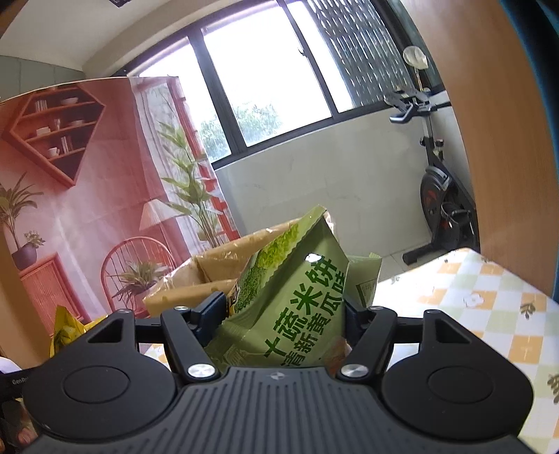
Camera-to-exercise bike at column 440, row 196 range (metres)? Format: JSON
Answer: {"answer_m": 1.17}
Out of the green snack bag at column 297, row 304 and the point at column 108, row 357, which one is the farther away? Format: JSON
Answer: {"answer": "green snack bag at column 297, row 304"}
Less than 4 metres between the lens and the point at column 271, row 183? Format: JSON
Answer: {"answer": true}
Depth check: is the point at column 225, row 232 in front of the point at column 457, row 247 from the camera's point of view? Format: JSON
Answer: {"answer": false}
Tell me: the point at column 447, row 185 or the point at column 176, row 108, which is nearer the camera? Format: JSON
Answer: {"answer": "point at column 447, row 185"}
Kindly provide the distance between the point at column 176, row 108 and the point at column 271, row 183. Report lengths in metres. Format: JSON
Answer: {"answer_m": 0.80}
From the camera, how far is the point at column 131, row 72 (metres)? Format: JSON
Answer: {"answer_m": 1.76}
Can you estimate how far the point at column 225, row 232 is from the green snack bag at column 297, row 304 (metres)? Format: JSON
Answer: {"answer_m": 1.50}
